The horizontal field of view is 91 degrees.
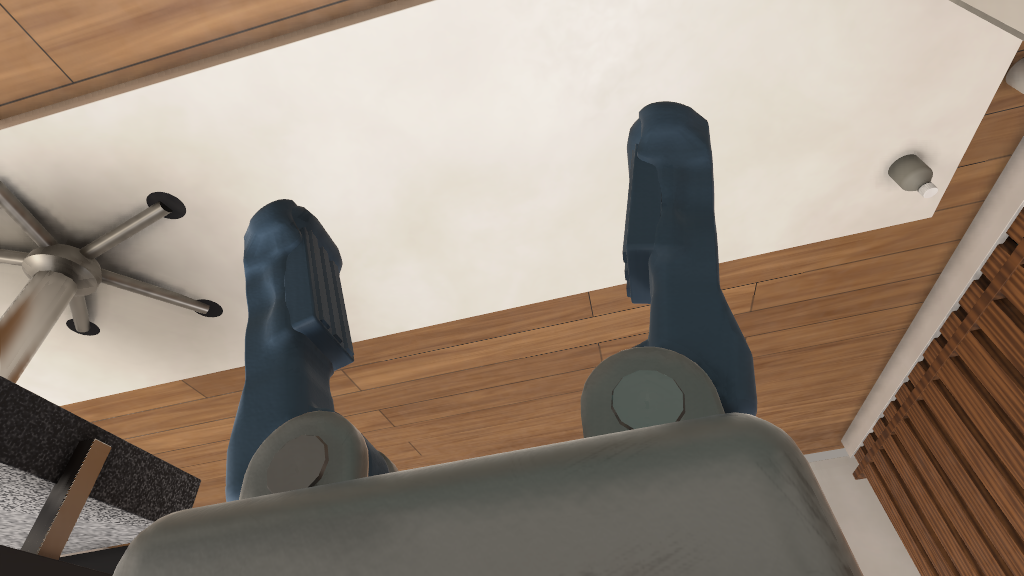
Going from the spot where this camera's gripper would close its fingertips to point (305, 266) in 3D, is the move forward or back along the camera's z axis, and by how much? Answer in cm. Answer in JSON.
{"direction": "back", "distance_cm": 1.7}

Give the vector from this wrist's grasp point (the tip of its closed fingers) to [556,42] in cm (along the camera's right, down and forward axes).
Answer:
(7.9, -36.3, 67.1)

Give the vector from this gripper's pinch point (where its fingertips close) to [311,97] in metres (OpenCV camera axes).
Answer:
(-0.319, -0.289, 0.704)

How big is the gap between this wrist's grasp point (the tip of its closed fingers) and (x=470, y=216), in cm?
92.8

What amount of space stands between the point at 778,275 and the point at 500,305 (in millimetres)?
744

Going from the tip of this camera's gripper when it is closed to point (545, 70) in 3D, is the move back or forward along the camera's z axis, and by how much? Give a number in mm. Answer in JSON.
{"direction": "forward", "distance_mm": 702}

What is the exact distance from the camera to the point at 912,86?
89.8cm

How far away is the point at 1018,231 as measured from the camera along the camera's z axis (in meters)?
1.130

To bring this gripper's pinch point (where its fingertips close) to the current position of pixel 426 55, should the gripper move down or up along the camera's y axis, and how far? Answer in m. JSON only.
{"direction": "up", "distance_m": 0.341}

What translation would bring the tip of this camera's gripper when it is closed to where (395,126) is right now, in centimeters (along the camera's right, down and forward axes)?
(-19.3, -25.7, 75.4)

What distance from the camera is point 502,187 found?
0.989m

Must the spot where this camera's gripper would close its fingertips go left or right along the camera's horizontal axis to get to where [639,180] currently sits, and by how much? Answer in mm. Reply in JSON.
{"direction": "right", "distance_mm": 34}

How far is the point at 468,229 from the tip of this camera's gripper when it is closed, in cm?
95.1

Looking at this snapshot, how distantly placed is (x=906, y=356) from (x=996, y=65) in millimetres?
1041

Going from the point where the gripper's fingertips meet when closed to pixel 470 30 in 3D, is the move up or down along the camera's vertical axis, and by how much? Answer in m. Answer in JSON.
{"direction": "up", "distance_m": 0.369}

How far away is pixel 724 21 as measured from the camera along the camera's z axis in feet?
2.585

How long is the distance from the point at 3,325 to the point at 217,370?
0.529 metres

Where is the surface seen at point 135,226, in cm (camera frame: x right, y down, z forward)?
(-71.9, -11.8, 96.1)

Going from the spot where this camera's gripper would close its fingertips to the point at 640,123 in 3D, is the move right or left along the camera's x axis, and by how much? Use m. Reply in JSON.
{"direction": "right", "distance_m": 0.036}

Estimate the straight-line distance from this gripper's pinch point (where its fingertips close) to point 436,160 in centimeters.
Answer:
84.9
